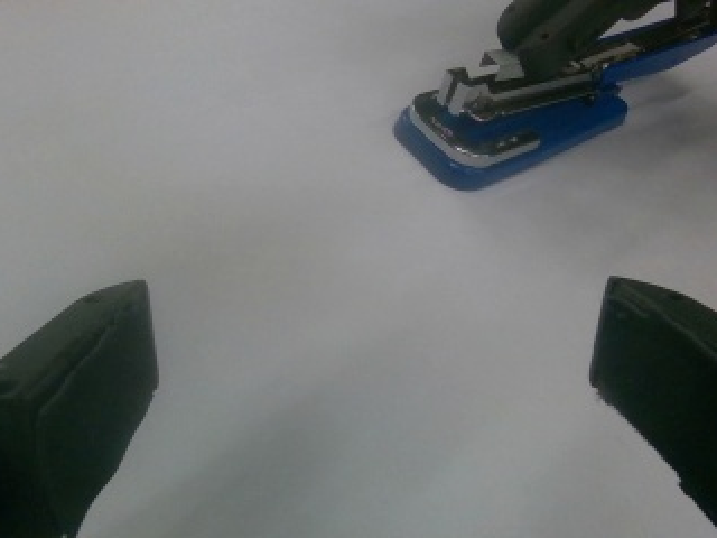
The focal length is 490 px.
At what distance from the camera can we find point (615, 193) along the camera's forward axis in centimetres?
24.5

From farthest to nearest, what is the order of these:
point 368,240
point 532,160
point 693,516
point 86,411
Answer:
1. point 532,160
2. point 368,240
3. point 693,516
4. point 86,411

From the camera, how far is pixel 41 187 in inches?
7.42

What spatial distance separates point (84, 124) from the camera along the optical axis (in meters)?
0.22

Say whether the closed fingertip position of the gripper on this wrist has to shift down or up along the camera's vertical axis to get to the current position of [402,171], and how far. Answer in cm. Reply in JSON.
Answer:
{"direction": "up", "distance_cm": 5.3}

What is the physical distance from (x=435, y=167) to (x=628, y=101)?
0.16 metres

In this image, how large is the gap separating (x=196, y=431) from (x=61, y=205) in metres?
0.11

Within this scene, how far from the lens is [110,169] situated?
200mm

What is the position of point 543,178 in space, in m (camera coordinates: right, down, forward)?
(0.089, -0.044, 0.243)

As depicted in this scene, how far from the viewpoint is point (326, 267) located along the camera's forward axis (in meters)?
0.19

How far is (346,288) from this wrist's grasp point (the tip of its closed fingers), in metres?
0.07

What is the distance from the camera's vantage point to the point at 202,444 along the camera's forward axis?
0.14m

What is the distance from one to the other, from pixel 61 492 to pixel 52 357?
0.68 inches

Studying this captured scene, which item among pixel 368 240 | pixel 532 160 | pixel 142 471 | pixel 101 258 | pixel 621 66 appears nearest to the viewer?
pixel 142 471

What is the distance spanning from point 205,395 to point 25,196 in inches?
4.55

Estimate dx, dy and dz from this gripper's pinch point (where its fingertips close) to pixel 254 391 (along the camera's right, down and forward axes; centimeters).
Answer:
(-3.5, 3.1, 3.7)

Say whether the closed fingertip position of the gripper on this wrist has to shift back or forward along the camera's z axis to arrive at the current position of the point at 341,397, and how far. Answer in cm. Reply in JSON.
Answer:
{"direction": "forward", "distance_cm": 4.1}

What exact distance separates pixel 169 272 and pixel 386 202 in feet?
0.31

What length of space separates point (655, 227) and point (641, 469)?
12.2cm

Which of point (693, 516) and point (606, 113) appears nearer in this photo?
point (693, 516)

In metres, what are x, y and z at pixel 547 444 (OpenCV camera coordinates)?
(0.059, 0.055, 0.157)

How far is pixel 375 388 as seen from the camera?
159mm

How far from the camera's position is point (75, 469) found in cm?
6.2

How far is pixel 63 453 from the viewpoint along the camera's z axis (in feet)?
0.20

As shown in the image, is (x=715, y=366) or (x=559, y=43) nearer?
(x=715, y=366)

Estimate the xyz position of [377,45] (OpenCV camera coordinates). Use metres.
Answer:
(0.011, -0.138, 0.302)

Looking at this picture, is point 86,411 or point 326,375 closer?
point 86,411
